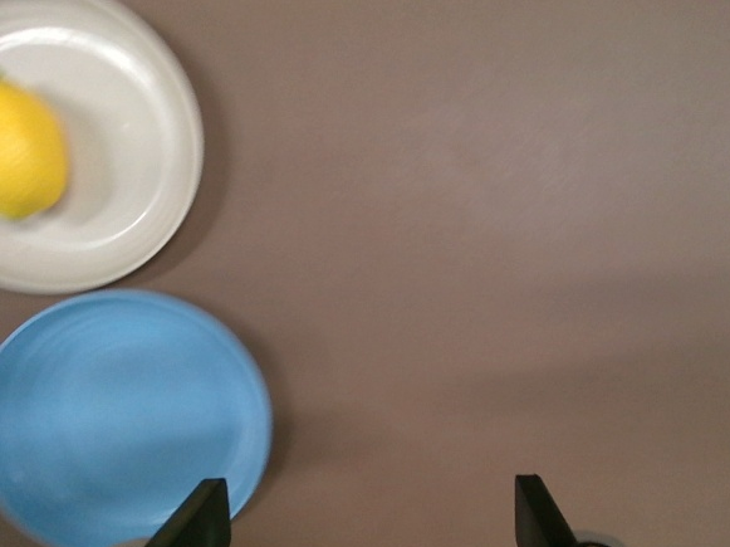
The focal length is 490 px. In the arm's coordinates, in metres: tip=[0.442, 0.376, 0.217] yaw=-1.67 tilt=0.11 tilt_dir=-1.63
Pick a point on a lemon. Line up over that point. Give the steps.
Lemon: at (32, 138)
Where the gripper would land: (359, 349)
Gap right in the picture ≈ -0.199 m
Gap up in the picture ≈ 0.147 m
Picture right, in the arm's axes = (cos(yaw), sin(yaw)) = (cos(-1.67), sin(-1.67)) = (-0.099, -0.995)
Picture up, in the arm's axes = (-sin(yaw), cos(yaw)) = (0.995, -0.099)
Move = gap right × picture right + gap up × picture up = -0.199 × (-0.099, -0.995) + 0.147 × (0.995, -0.099) = (0.166, 0.183) m
Goal = tip + move = (0.442, 0.376) + (0.166, 0.183) = (0.608, 0.559) m
Distance to move = √(0.166² + 0.183²) = 0.247 m
Lined up before the move (within 0.02 m)? 0.247 ≥ 0.02, so no
